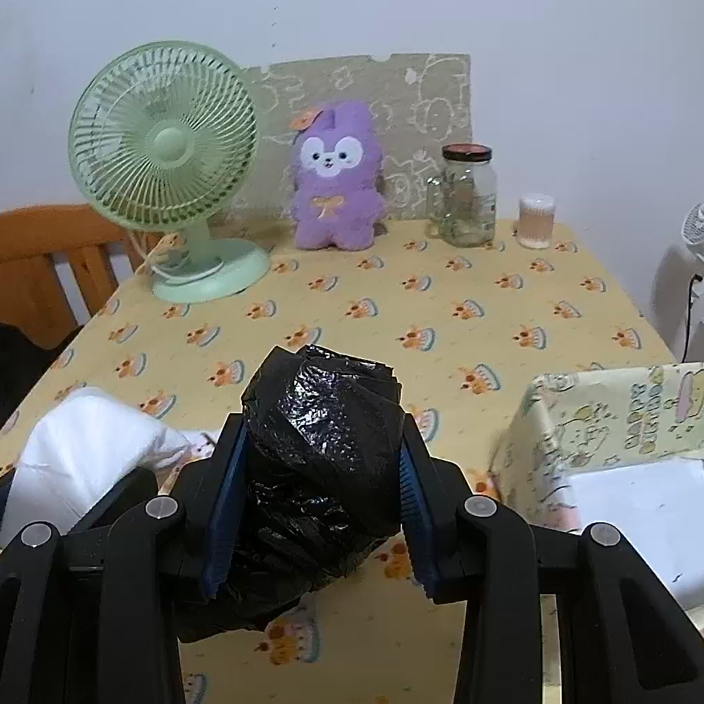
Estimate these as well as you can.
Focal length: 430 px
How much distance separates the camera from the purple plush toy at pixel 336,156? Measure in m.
Looks like 0.571 m.
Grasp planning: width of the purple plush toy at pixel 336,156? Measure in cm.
It's about 12.0 cm across.
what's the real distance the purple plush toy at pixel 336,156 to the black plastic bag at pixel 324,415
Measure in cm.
About 53.7 cm, straight-line.
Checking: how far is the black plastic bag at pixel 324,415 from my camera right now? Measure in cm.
I'd estimate 9.7 cm.
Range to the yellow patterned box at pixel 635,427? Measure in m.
Looks like 0.210 m.
